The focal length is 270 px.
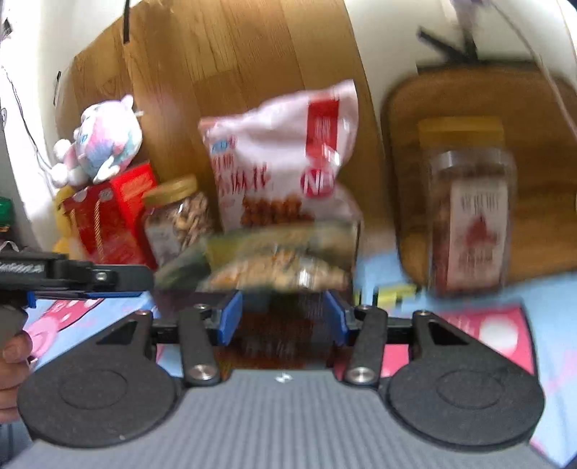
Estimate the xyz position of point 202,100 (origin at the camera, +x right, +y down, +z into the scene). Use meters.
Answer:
(-0.131, -0.217, 0.391)

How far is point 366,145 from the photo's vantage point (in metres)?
0.344

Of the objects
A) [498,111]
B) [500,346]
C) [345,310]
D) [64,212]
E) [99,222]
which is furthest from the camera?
[64,212]

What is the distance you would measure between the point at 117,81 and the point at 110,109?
10.5cm

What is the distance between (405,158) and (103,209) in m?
0.472

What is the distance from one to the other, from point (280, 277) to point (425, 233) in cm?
26.5

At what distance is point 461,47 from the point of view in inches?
9.44

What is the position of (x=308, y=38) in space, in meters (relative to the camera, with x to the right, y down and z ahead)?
(0.037, -0.272, 0.305)

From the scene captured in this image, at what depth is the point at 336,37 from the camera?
0.968 feet

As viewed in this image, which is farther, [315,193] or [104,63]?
[104,63]

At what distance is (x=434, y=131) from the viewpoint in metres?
0.195

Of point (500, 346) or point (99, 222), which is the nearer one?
point (500, 346)

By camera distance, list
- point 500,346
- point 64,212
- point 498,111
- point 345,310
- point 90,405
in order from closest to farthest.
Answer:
point 90,405
point 345,310
point 500,346
point 498,111
point 64,212

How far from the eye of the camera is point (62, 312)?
375 millimetres

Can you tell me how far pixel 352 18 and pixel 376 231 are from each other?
318 millimetres

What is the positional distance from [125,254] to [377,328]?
1.469 feet

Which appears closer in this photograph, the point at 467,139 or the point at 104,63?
the point at 467,139

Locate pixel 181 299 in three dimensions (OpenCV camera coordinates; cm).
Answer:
(-8.2, 5.5, 20.4)

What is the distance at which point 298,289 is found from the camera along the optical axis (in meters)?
0.182

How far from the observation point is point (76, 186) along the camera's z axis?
0.403 m

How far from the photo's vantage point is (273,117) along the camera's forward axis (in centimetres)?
34.2

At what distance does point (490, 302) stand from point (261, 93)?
15.64 inches

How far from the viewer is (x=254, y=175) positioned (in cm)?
34.6
